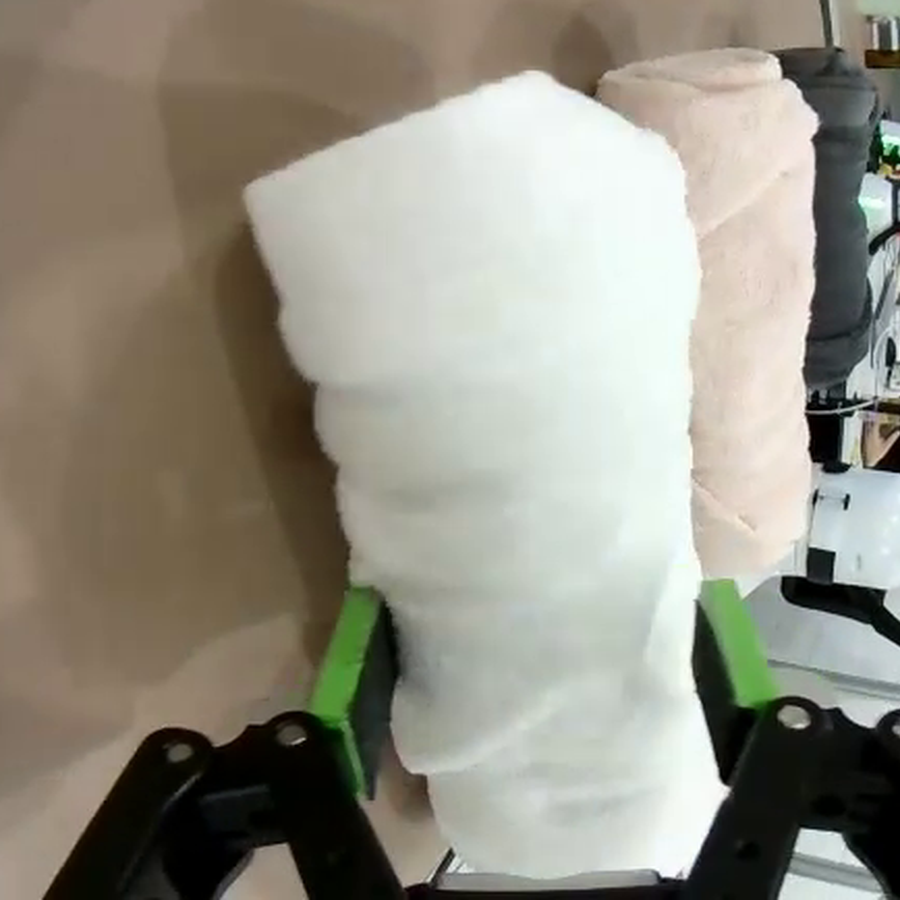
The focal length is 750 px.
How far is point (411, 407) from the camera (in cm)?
11.7
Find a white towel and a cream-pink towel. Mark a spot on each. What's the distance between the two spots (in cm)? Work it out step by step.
White towel: pixel (482, 262), depth ≈ 10.8 cm
Cream-pink towel: pixel (739, 127), depth ≈ 21.5 cm
Difference across the image ≈ 9.7 cm
Depth difference = 21.5 - 10.8 = 10.7 cm
Straight-line distance = √(difference across the image² + depth difference²) = √(9.7² + 10.7²) = 14.4 cm
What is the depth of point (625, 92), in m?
0.229
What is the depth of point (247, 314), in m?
0.141
